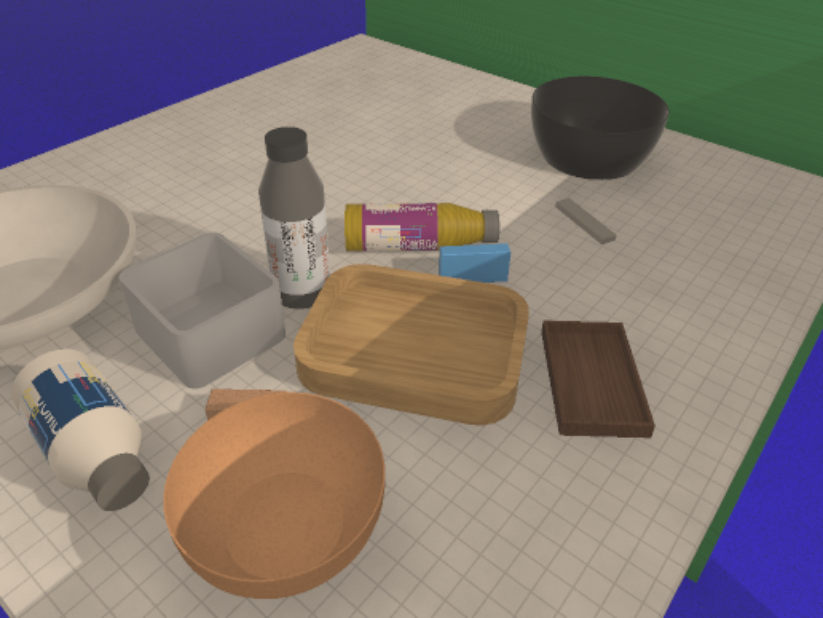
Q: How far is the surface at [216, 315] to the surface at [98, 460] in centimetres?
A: ~17 cm
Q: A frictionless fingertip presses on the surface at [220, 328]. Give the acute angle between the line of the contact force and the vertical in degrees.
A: ~89°
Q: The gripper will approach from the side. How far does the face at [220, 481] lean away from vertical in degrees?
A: ~44°
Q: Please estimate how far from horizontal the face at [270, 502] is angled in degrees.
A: ~0°
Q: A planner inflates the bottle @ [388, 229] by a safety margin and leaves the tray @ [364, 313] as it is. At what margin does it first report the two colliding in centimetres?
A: ~4 cm
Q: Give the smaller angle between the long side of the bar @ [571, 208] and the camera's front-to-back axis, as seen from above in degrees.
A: ~28°
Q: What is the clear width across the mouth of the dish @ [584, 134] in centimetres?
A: ~14 cm
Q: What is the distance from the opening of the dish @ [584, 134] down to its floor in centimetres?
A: ~6 cm
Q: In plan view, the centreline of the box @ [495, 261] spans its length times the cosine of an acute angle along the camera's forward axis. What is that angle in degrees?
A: ~84°
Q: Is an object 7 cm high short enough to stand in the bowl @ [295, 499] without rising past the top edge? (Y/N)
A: N
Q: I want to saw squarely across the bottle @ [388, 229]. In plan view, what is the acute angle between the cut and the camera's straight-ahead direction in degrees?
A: ~2°
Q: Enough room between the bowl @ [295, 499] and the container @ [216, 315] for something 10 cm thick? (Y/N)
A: N
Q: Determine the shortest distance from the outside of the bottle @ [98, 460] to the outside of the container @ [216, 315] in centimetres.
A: ~4 cm
